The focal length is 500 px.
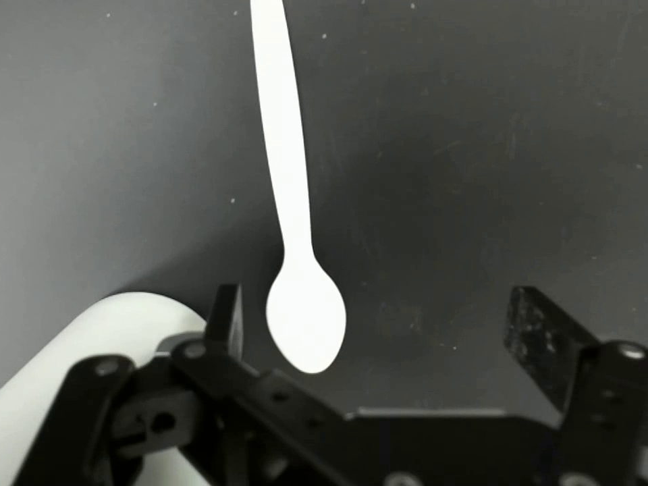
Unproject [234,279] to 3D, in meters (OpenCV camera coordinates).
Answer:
(-0.036, 0.015, 0.197)

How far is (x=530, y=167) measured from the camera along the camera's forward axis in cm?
18.3

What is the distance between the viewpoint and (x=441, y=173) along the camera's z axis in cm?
18.3

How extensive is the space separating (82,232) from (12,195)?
29 millimetres

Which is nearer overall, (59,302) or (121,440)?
(121,440)

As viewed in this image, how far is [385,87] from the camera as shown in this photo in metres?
0.172

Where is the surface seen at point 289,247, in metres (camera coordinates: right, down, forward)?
(-0.013, 0.002, 0.191)

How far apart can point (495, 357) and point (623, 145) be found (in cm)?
9.3

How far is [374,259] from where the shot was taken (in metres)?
0.195

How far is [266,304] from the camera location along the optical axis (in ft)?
0.652

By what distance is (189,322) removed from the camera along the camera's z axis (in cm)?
19.0

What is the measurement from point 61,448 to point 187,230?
116 mm

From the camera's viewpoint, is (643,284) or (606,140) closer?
(606,140)

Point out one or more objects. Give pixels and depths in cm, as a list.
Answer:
- spoon (291, 182): 18.3 cm
- cup (11, 418): 12.6 cm

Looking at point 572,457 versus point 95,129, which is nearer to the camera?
point 572,457

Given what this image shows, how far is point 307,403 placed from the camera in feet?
0.295

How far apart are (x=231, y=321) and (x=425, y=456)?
6.4 centimetres

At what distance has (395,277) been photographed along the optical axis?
19.8 centimetres
